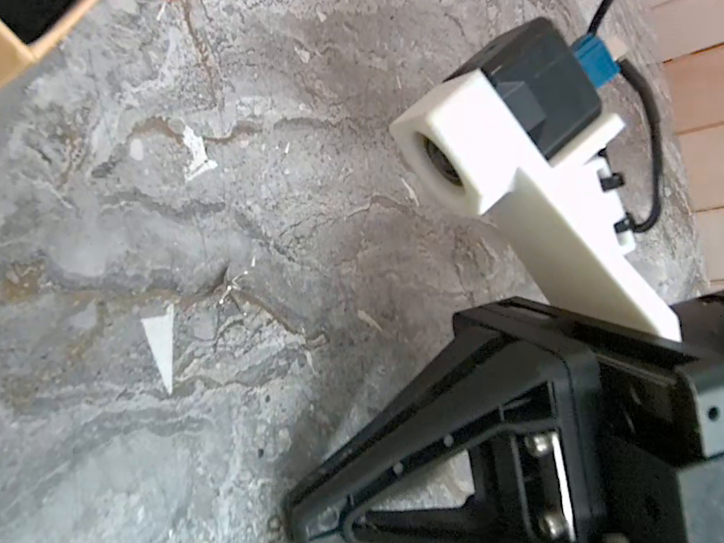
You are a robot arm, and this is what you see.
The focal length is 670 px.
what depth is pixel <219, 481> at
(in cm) Approx. 17.6 cm.
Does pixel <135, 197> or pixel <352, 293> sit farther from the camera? Pixel <352, 293>.
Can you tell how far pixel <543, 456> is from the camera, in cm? Approx. 18.4 cm.
